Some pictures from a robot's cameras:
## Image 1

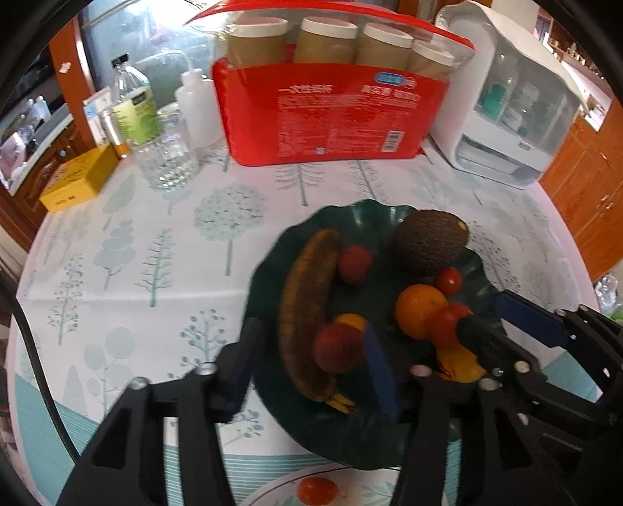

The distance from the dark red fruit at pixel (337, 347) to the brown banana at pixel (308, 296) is 1.8 inches.
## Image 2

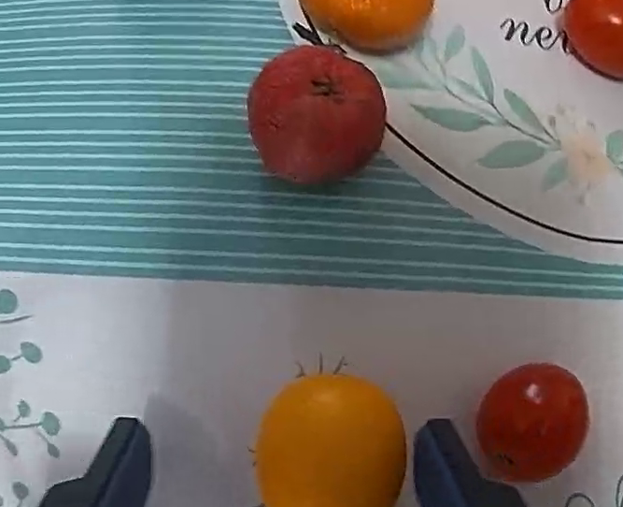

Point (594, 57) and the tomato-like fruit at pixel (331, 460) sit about 6.0 inches from each other.
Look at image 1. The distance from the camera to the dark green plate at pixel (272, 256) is 7.9 inches.
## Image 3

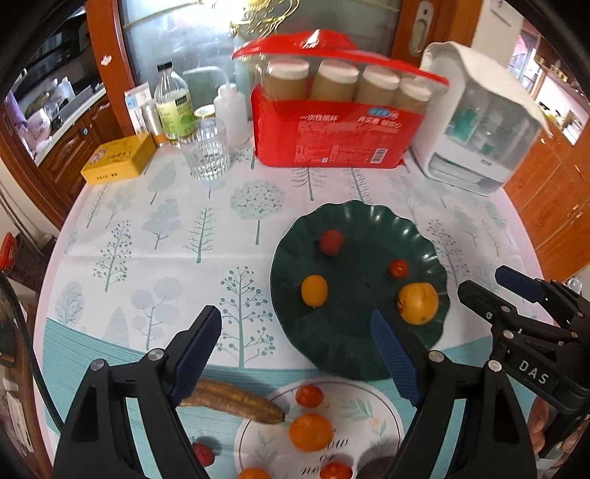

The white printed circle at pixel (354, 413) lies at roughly 8.2 inches from the camera.
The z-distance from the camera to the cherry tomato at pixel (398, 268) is 10.7 inches.
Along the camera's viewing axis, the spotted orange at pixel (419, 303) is 8.7 inches out.
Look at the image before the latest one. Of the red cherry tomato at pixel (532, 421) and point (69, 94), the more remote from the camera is point (69, 94).
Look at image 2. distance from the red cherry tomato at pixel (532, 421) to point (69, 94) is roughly 5.8 inches
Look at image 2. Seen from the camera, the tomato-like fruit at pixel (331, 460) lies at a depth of 4.1 inches.
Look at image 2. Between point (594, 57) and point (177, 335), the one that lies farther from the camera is point (594, 57).
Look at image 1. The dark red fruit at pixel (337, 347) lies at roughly 5.5 inches from the camera.
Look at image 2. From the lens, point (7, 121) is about 5.7 inches away.
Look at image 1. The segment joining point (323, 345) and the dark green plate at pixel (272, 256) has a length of 3.6 inches.
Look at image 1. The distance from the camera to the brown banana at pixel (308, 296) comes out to 6.7 inches.
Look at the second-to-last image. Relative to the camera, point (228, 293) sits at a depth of 5.5 inches.
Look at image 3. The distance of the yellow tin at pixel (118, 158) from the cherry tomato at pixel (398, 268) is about 21.6 inches.
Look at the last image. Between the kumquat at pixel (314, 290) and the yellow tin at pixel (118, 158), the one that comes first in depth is the kumquat.
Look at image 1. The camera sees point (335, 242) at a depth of 8.0 inches.
